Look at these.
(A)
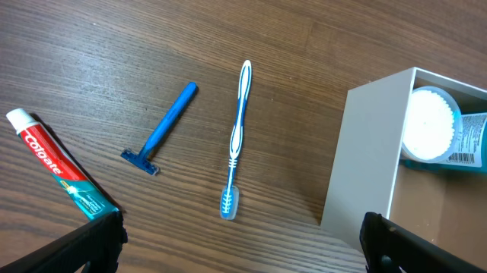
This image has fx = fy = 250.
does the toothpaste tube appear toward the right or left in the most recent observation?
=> left
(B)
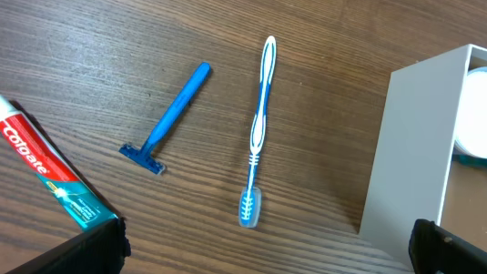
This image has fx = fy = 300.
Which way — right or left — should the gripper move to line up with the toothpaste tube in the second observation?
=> left
